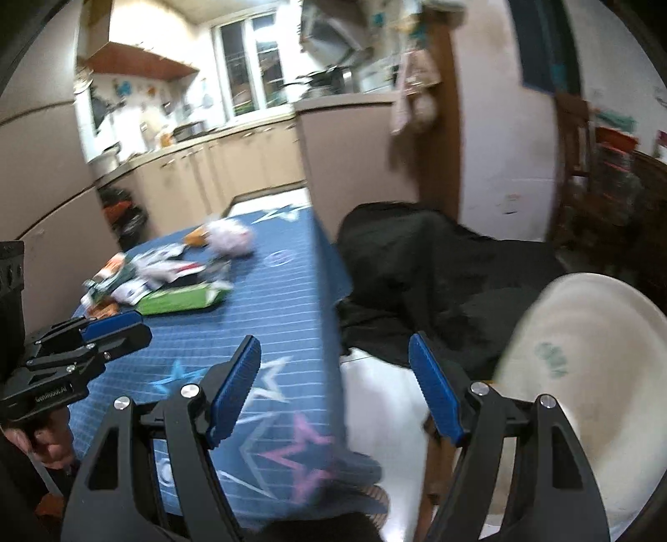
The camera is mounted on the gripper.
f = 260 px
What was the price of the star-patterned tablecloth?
The price of the tablecloth cannot be determined from the photo.
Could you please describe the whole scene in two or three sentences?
A table covered with a blue, star-patterned cloth stands in a kitchen, with a pile of packages on it. Behind it are light-coloured cabinets, a counter and a window, while a large black cloth is draped to the right of the table. Black gripper parts with blue pads appear in the foreground, and a large pale, rounded container is at the right edge.
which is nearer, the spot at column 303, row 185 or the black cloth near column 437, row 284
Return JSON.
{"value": "black cloth near column 437, row 284"}
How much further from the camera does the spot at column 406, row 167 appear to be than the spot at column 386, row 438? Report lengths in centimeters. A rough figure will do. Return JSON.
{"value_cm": 50}
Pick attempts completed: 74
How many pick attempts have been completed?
A total of 74 pick attempts have been completed.
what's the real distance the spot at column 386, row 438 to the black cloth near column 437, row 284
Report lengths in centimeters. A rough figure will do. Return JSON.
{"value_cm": 48}
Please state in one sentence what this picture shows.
The picture shows a home kitchen seen past black gripper jaws with blue pads, with a cloth-covered table holding various packages.
